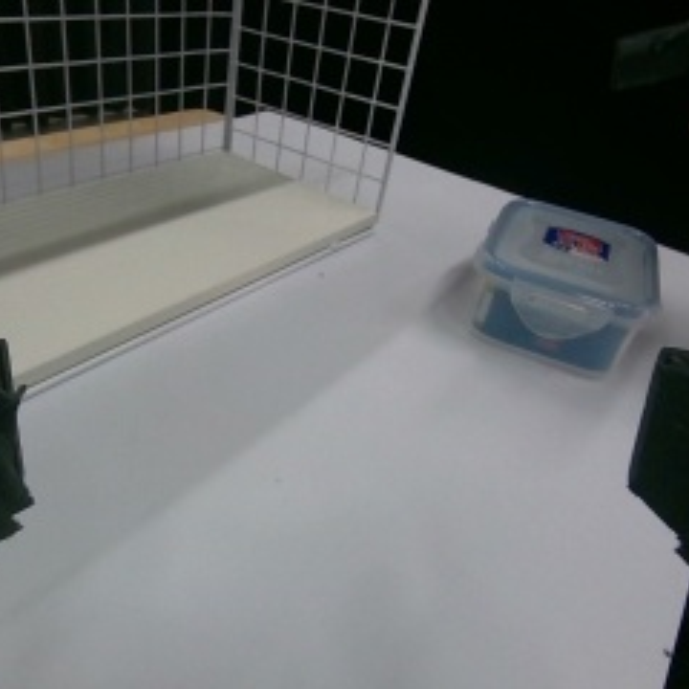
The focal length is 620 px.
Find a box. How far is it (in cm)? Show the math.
Pixel: (566, 282)
Opposite edges: (475, 256), (649, 314)
Apparent size = sqrt((649 - 475)**2 + (314 - 256)**2) = 183 px
Actual size ~ 8.9 cm
Distance from the camera = focal length * actual size / apparent size = 620 * 8.9 / 183 = 30.2 cm
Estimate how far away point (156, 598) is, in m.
0.200
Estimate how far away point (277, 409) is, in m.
0.285
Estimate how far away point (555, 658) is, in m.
0.198
